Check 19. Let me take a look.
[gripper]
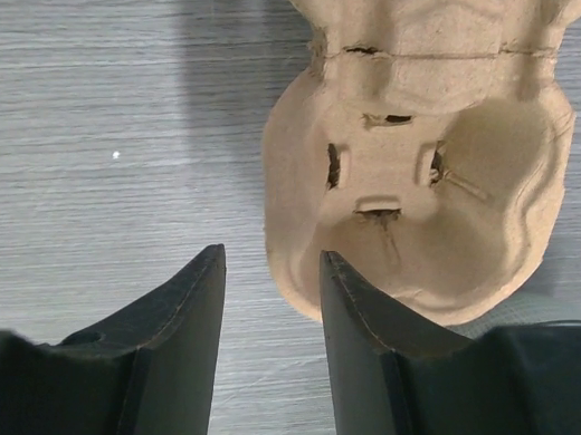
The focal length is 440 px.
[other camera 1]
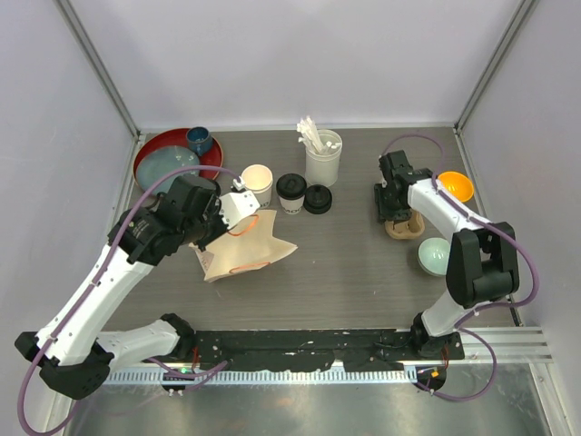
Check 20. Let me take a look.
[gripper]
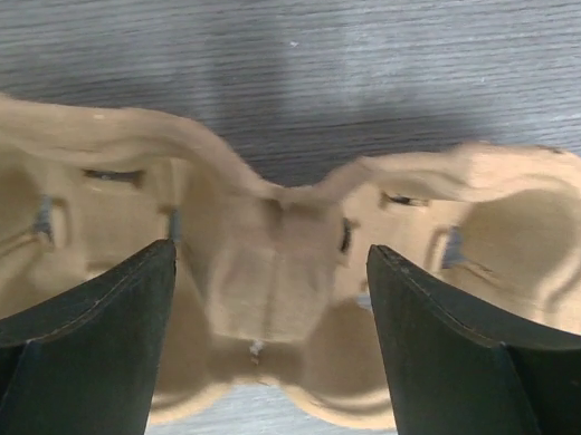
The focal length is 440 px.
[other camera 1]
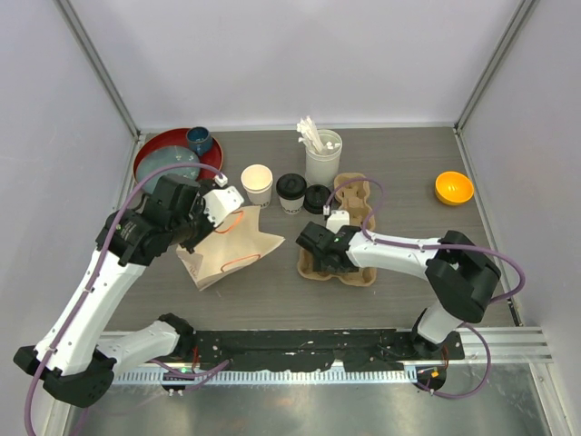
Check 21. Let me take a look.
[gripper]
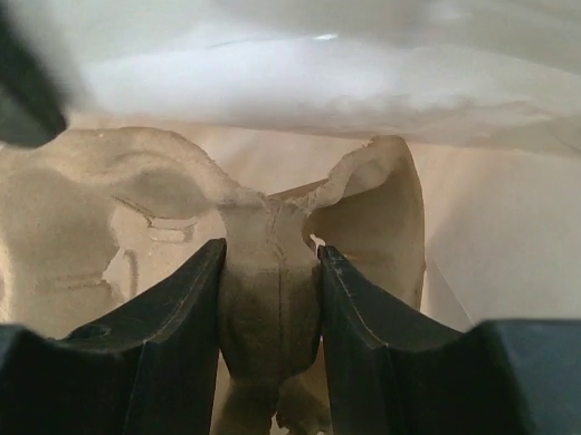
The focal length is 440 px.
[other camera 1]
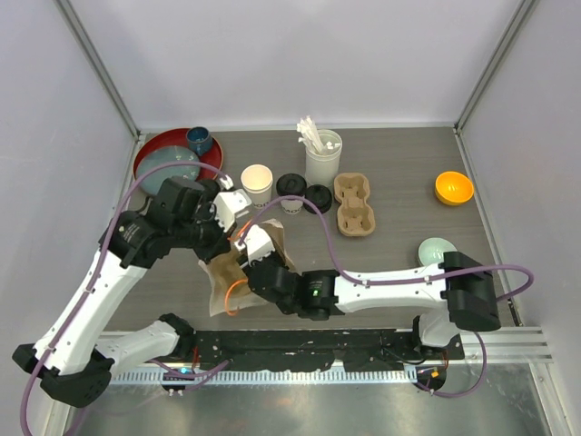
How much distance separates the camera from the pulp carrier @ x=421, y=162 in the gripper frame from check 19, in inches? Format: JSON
{"value_in": 7.1}
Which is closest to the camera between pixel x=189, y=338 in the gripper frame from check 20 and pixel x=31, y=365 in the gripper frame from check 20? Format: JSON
{"value": "pixel x=31, y=365 in the gripper frame from check 20"}
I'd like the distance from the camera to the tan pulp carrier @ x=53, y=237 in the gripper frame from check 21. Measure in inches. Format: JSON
{"value_in": 6.0}
